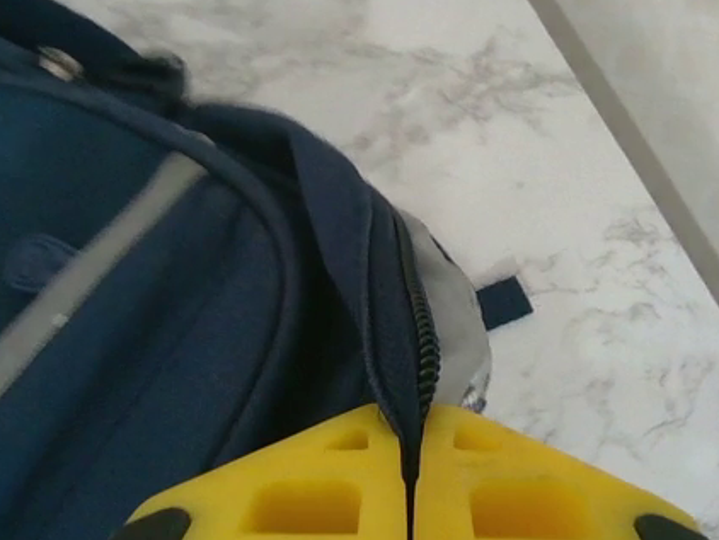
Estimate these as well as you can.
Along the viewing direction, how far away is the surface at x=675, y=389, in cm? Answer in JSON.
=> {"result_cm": 39.7}
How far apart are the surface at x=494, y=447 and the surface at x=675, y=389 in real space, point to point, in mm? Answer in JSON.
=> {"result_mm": 368}
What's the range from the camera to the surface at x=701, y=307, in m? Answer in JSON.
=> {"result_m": 0.430}
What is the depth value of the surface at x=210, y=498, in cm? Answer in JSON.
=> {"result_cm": 6.9}
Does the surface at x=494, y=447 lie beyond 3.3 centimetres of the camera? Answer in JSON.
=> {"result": true}
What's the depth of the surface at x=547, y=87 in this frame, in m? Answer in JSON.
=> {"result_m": 0.459}
